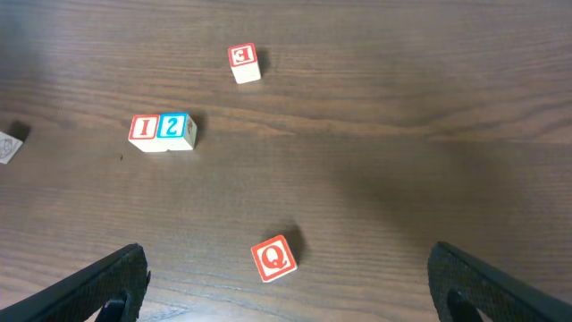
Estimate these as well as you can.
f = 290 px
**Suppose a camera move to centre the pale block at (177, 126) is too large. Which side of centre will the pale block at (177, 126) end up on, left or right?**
Right

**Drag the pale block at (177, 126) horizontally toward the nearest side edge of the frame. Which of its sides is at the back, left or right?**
Right

